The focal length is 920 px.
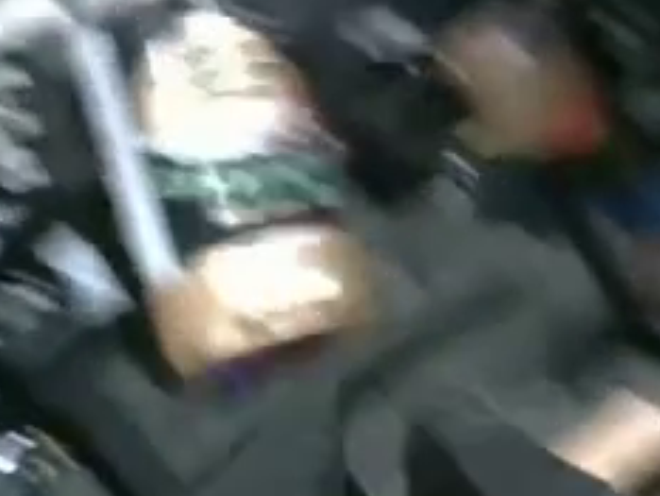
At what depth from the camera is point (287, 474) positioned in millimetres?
78

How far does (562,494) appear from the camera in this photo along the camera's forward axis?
7.4 cm

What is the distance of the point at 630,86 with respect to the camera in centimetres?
259.1

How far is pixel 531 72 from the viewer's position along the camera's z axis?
2.535 metres

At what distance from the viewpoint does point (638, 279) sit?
2.882m

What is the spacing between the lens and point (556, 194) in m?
2.807
